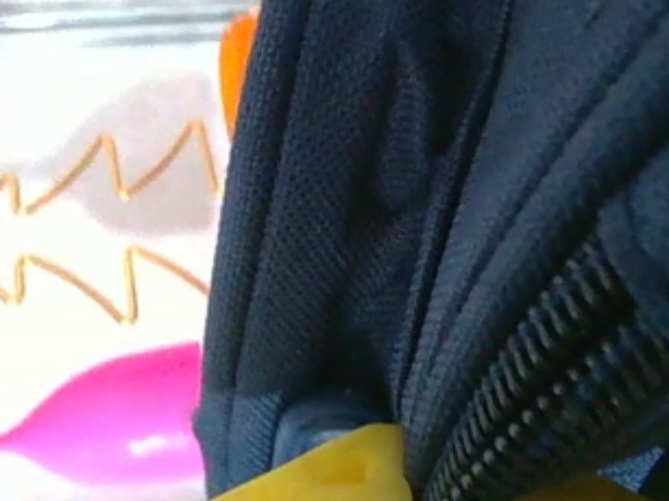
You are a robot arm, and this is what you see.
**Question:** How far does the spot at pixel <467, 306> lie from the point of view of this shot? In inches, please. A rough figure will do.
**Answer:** about 3 in

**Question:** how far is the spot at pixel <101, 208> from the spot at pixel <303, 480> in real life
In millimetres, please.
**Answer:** about 698 mm

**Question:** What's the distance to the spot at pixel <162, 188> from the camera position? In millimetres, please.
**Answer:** about 764 mm

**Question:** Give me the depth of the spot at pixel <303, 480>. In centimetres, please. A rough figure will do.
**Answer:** about 8 cm

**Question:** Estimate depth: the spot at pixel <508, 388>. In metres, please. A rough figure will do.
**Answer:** about 0.06 m

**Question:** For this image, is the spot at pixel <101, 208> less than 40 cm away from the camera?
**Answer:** no

